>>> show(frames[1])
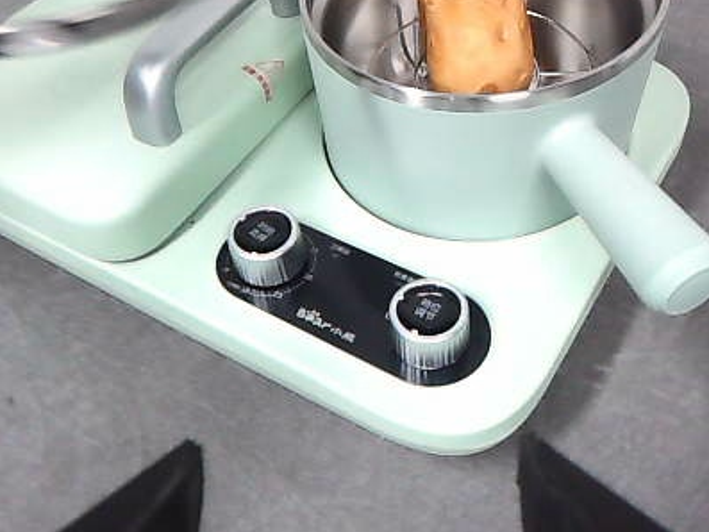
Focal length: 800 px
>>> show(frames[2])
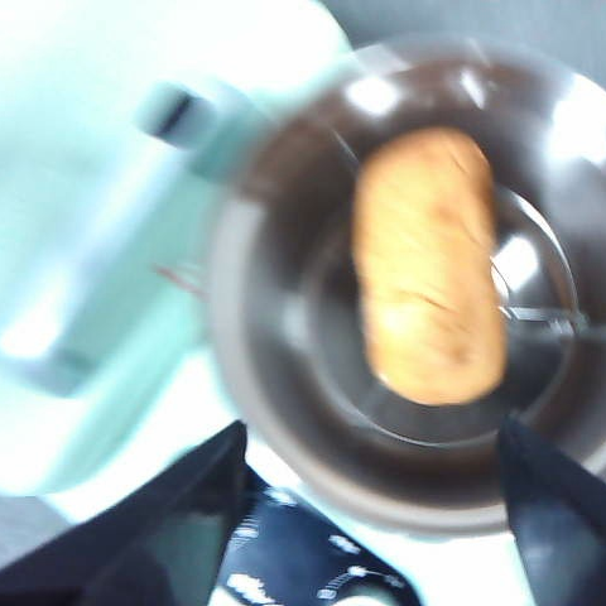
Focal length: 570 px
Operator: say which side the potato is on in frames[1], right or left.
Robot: Right
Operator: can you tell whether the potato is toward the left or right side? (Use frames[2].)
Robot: Right
